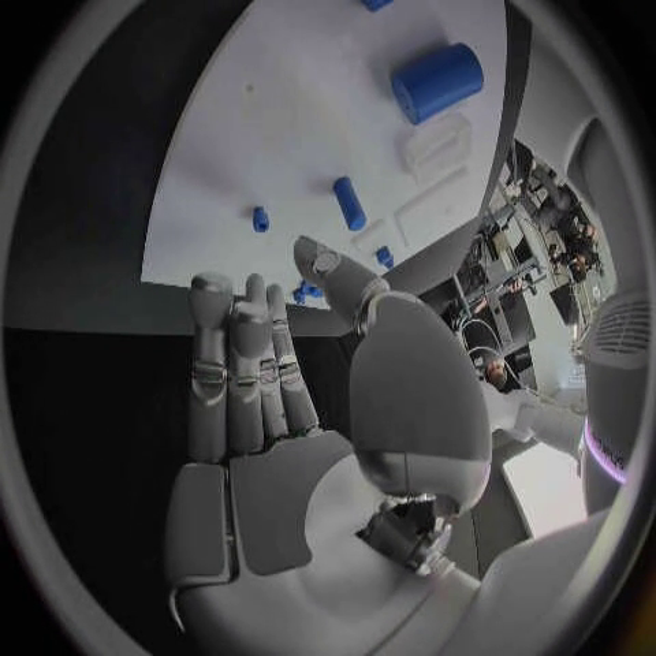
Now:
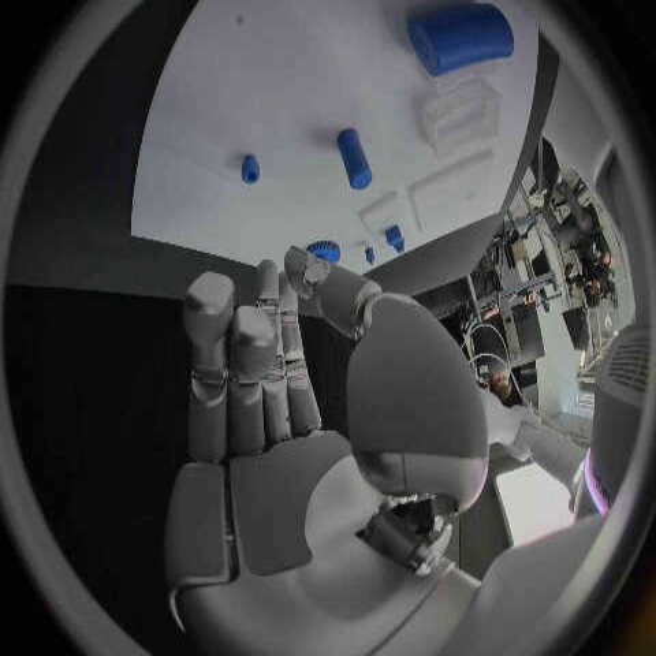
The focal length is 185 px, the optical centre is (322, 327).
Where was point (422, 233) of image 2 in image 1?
[409, 248]
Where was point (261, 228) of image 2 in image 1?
[264, 265]
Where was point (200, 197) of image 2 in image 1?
[209, 243]
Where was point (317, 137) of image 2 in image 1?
[317, 188]
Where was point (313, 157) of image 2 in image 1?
[312, 202]
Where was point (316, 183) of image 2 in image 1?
[314, 223]
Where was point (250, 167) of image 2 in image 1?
[260, 218]
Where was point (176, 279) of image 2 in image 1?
[182, 318]
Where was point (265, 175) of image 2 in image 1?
[274, 224]
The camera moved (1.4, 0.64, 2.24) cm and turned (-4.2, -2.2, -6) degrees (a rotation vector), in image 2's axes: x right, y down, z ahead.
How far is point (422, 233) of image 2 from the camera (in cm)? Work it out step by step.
In image 1: (409, 248)
Lens distortion: too large to triangulate
Depth by eye ~ 27.4 cm
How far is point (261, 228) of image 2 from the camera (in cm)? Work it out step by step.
In image 1: (264, 265)
Lens distortion: too large to triangulate
Depth by eye ~ 19.5 cm
